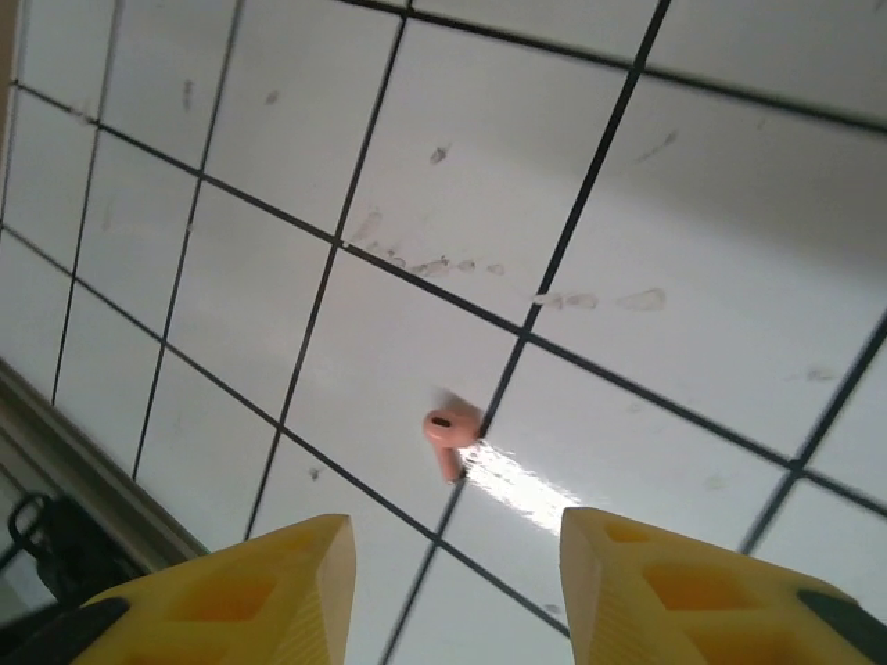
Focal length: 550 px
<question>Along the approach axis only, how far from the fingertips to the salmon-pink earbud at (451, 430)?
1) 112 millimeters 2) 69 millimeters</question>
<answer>1)</answer>
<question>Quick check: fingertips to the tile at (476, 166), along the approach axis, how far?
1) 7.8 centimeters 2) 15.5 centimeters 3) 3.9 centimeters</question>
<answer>2)</answer>
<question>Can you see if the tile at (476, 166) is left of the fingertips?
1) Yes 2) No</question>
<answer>2)</answer>
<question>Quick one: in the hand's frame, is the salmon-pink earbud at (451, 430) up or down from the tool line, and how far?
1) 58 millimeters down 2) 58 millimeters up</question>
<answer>1)</answer>
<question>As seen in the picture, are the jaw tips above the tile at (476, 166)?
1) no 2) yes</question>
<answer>1)</answer>
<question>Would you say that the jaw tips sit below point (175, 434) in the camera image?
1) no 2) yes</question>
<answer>2)</answer>
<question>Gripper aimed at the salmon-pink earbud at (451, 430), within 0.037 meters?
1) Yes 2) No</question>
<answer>2)</answer>
